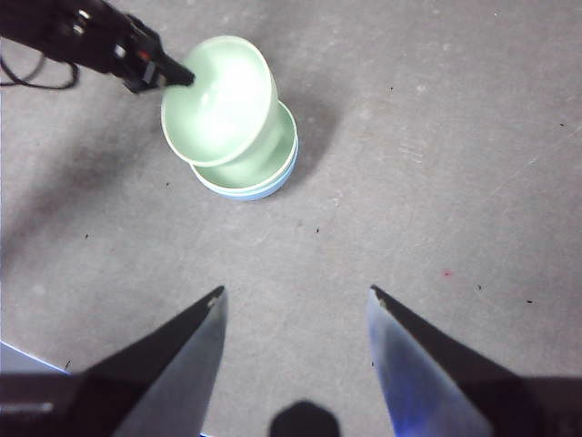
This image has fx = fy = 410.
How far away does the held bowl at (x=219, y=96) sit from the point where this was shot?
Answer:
0.440 meters
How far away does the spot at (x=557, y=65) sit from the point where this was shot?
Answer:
0.574 meters
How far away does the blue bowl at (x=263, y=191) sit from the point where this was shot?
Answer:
0.484 meters
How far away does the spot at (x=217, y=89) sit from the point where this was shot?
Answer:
0.439 meters
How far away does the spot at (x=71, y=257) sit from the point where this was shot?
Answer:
0.522 meters
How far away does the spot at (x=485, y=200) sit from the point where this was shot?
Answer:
0.509 meters
